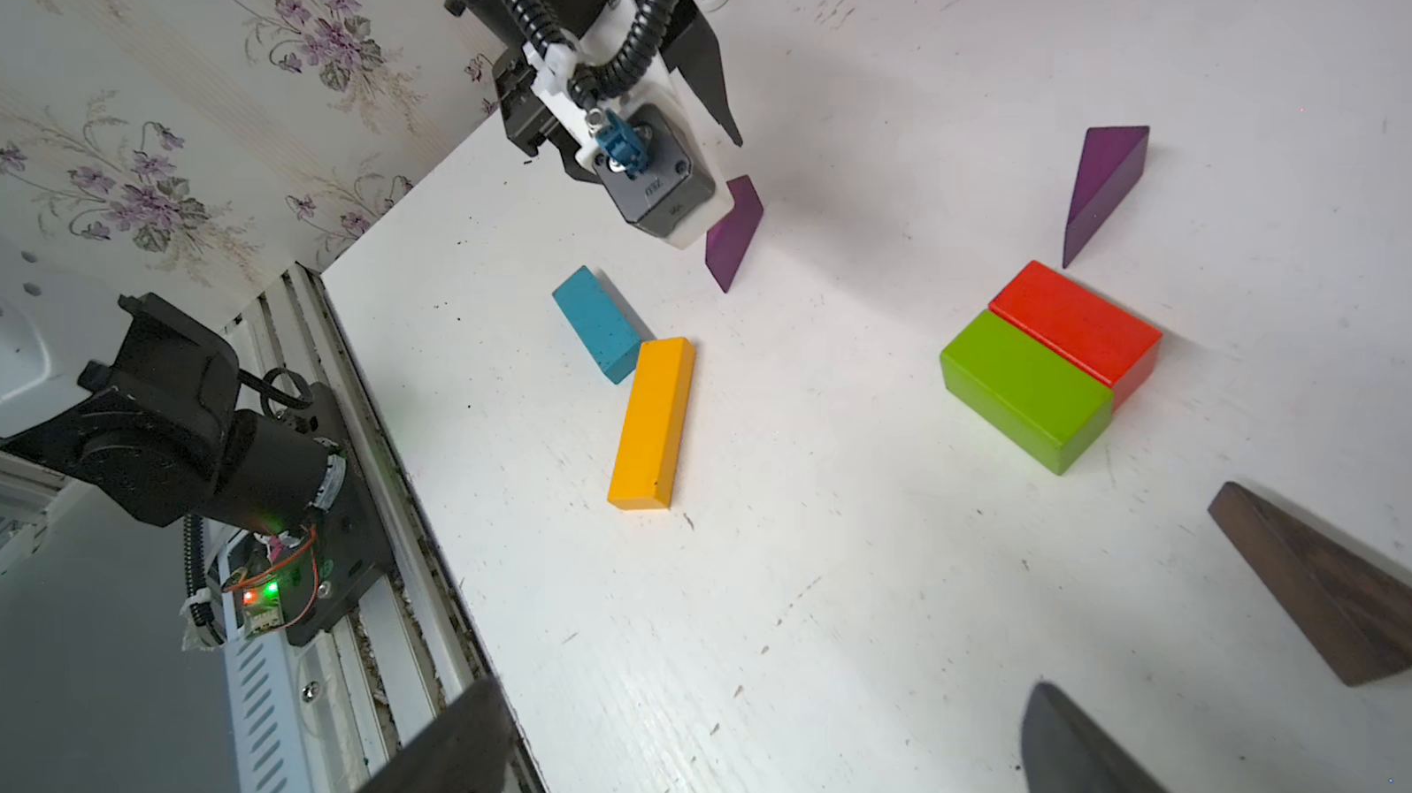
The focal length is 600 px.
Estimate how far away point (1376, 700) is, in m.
0.18
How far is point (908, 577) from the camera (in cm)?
24.8
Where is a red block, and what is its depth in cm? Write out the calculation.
Location: (1053, 308)
Edge pixels: (1058, 353), (1100, 298)
Apparent size = sqrt((1100 - 1058)**2 + (353 - 298)**2) = 69 px
Real size ~ 2.9 cm
Depth = focal length * real size / apparent size = 600 * 2.9 / 69 = 25.2 cm
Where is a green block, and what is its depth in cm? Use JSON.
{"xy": [1011, 378], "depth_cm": 24.3}
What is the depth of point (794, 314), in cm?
33.7
